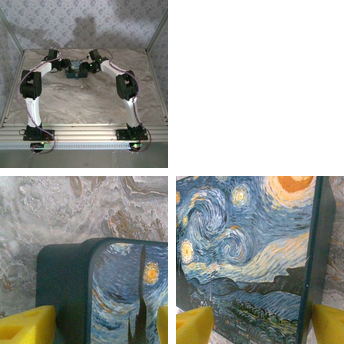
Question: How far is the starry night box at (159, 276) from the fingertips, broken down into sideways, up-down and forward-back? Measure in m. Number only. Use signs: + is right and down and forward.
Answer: [0.030, -0.016, 0.013]

